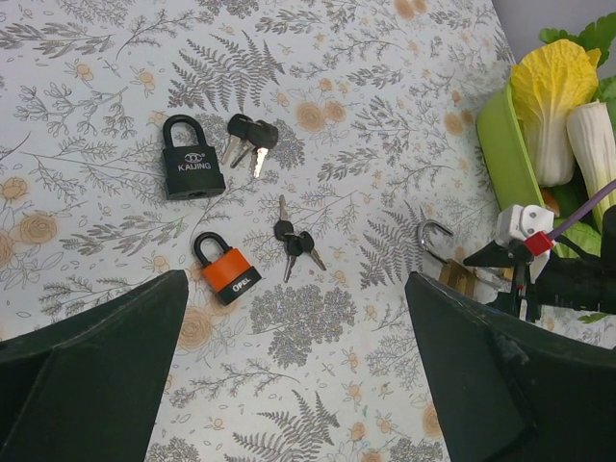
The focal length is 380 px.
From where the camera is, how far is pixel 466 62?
2.117ft

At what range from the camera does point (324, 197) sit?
0.462 m

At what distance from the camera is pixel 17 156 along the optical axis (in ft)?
1.072

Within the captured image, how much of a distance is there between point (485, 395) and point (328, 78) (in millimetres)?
480

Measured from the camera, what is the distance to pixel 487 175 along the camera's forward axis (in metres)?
0.611

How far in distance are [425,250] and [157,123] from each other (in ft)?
1.221

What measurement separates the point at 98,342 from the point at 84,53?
0.387 m

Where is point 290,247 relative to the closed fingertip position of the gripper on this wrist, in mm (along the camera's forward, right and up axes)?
(270, -10, 3)

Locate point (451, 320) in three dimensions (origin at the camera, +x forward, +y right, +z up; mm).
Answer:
(107, 43, -25)

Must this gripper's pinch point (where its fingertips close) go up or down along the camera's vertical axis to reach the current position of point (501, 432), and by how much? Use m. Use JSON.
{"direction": "down", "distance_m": 0.025}

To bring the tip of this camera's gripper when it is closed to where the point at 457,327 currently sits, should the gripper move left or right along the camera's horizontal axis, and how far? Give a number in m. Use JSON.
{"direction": "right", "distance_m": 0.045}

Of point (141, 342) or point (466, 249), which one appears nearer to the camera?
point (141, 342)

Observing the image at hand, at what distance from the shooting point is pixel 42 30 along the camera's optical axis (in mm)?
356

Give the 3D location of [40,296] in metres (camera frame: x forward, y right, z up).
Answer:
(0.315, -0.219, -0.053)

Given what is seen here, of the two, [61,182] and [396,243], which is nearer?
[61,182]

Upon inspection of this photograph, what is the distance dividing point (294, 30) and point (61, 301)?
0.417 metres

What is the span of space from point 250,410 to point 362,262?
21.1 cm

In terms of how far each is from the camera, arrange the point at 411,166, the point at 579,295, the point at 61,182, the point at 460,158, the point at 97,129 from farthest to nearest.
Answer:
the point at 460,158, the point at 411,166, the point at 579,295, the point at 97,129, the point at 61,182

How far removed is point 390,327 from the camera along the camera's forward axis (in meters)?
0.467

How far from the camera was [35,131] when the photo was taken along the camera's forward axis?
337mm

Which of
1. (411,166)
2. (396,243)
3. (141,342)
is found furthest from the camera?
(411,166)

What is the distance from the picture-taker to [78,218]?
339 mm

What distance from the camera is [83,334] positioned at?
0.084 metres

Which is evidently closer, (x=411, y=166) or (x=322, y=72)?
(x=322, y=72)

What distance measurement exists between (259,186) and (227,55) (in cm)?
16.1

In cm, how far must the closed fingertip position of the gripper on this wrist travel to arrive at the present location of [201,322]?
24.9

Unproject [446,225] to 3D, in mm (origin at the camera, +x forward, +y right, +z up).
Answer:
(546, 211, 13)
